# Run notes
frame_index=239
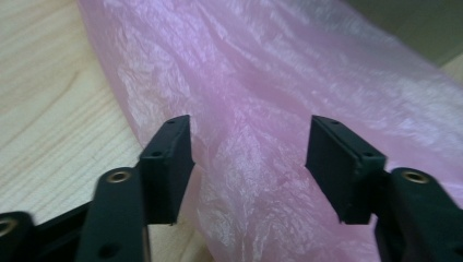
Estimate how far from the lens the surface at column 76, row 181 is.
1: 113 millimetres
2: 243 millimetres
1
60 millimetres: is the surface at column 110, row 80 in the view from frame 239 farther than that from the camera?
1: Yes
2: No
1
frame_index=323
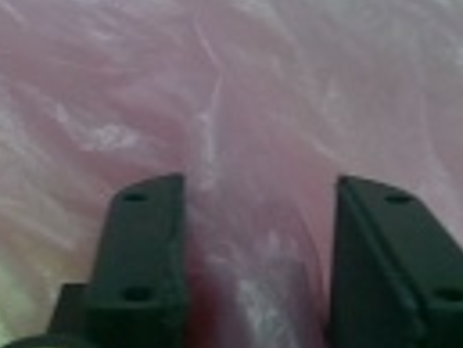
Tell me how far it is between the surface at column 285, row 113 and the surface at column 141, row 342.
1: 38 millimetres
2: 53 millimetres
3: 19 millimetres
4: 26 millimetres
2
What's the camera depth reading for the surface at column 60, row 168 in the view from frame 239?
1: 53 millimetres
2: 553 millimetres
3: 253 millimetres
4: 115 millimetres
4
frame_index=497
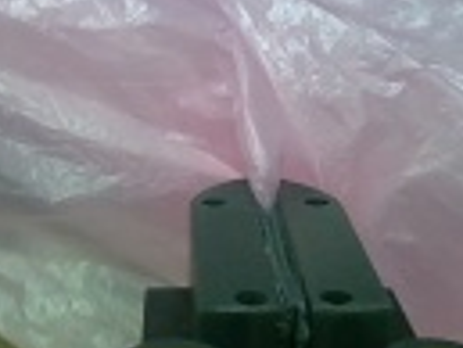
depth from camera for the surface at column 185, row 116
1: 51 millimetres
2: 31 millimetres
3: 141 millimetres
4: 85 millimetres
3
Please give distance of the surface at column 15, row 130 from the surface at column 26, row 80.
10 millimetres
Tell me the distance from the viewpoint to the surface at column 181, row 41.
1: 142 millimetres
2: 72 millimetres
1
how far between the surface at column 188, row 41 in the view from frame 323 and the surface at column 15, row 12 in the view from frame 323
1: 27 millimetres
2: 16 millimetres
1
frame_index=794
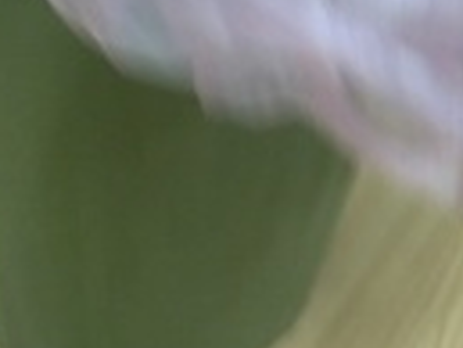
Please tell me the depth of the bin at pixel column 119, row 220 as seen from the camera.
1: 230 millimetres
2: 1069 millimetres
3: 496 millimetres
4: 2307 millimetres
1
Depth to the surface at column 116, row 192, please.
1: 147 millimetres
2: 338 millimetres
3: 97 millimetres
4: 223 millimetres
4
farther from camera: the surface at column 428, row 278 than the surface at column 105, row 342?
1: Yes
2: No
1
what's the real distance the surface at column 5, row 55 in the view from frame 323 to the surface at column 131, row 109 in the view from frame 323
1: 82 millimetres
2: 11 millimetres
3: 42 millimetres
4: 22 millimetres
4
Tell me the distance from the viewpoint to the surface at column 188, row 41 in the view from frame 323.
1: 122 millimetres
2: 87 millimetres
1
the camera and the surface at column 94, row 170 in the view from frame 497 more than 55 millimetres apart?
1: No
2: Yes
2
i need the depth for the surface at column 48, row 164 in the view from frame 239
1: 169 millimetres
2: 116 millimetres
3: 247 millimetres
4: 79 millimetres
2
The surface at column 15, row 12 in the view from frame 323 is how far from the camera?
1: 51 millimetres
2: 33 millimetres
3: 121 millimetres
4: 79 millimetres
3
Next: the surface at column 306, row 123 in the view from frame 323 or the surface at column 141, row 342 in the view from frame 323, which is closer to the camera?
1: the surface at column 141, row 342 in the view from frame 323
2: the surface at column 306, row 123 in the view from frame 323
1
